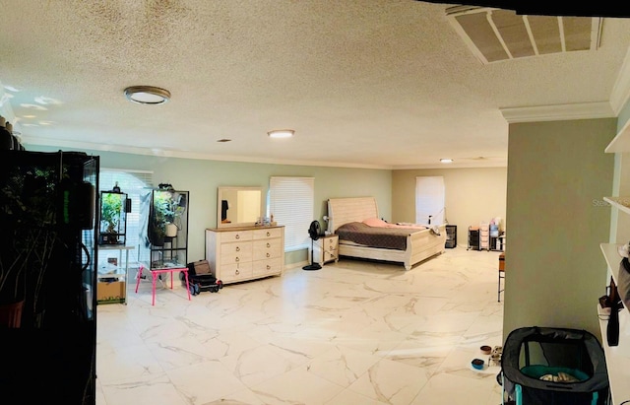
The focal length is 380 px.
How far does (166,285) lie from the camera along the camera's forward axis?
18.8 ft

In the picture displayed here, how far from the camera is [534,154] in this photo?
2.73 m

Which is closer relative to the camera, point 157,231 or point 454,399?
point 454,399

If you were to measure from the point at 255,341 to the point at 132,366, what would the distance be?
1110 mm

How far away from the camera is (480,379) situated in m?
3.04

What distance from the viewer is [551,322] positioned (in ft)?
9.02

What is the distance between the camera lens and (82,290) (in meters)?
1.79

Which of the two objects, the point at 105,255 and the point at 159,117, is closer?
the point at 159,117

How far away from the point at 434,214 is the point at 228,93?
28.0 ft

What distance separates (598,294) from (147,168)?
540 centimetres

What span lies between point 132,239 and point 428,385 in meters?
4.41

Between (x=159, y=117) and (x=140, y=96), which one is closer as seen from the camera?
(x=140, y=96)

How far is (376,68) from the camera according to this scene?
1767 mm

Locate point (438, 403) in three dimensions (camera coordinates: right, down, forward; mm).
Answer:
(882, 1434, 2709)

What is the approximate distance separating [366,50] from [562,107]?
5.69 feet

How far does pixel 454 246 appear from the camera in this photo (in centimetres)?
950

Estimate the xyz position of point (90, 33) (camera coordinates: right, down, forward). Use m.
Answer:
(-0.82, -0.62, 1.39)

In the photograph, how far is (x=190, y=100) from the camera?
2.39 metres

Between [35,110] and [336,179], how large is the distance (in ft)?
20.2

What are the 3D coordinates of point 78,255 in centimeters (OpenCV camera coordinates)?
(-111, 25, 177)

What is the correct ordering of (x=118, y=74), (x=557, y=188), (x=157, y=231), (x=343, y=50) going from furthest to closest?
1. (x=157, y=231)
2. (x=557, y=188)
3. (x=118, y=74)
4. (x=343, y=50)

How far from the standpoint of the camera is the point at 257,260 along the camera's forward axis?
20.5 feet

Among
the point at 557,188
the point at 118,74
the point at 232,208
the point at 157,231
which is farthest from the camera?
the point at 232,208
